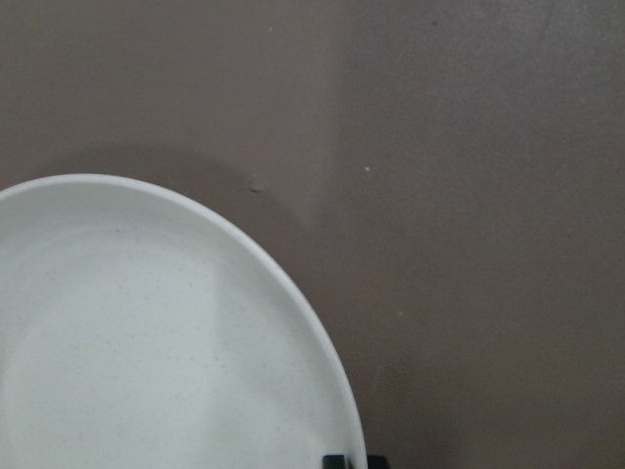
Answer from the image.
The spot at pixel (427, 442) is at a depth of 163 mm.
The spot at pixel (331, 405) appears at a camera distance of 158 mm.
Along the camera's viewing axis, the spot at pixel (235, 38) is 173 mm out.
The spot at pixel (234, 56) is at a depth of 173 mm.
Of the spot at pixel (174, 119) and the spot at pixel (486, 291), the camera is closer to the spot at pixel (486, 291).
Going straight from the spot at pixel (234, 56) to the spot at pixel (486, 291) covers 125 mm.
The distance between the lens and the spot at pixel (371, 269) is 165 mm.
